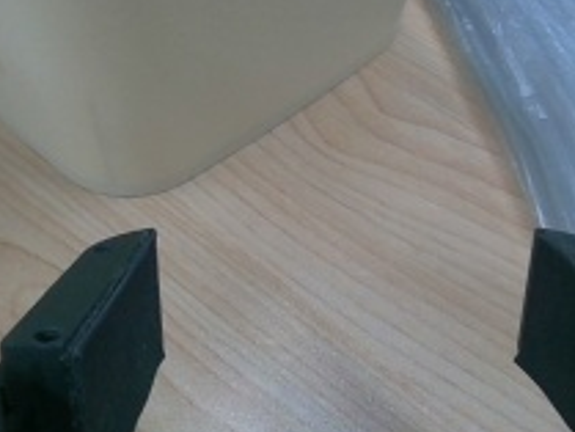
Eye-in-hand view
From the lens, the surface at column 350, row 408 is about 13.5 cm away.
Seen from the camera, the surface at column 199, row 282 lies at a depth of 15.4 cm.
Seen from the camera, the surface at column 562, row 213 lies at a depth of 17.0 cm.
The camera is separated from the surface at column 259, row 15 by 14.4 cm.
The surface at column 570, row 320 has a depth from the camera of 8.6 cm.
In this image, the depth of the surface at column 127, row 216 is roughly 16.5 cm.
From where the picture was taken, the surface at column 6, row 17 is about 12.7 cm away.
